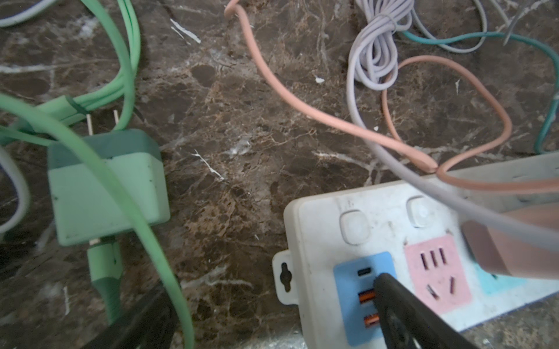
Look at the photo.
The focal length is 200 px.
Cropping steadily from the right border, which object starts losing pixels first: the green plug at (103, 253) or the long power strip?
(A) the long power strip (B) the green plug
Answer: A
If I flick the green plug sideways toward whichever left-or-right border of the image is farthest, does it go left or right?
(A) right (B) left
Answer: A
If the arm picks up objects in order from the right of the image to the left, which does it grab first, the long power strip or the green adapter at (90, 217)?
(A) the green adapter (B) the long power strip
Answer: B
